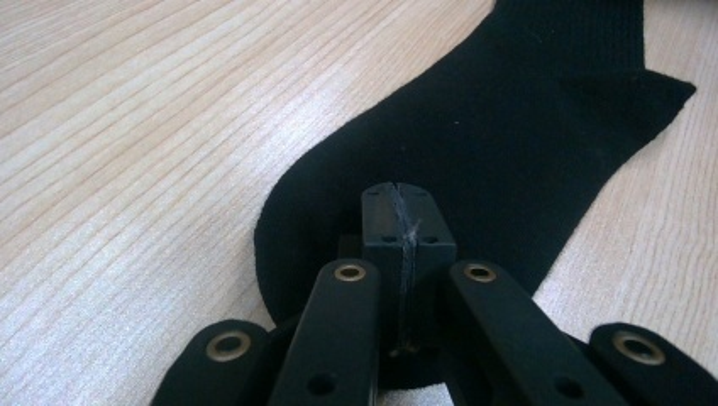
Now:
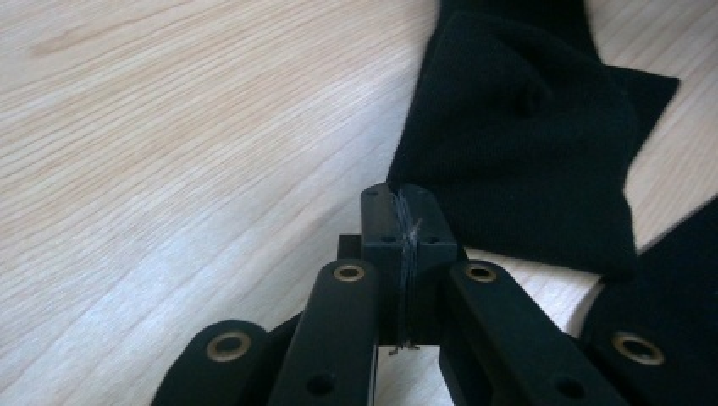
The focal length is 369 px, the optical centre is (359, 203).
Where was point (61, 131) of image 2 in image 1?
out of view
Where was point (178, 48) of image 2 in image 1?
out of view
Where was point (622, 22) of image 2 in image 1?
out of view
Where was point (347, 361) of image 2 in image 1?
on the gripper
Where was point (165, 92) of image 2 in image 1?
out of view
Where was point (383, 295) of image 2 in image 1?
on the gripper
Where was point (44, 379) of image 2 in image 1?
out of view
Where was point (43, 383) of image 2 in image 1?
out of view
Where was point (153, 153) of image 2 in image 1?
out of view
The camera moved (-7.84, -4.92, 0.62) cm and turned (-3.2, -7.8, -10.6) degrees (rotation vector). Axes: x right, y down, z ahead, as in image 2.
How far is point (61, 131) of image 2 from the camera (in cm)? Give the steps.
Match in image 1: out of view, so can't triangulate
Depth: about 12.2 cm
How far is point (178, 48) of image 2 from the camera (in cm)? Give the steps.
Match in image 1: out of view, so can't triangulate
Depth: about 14.0 cm
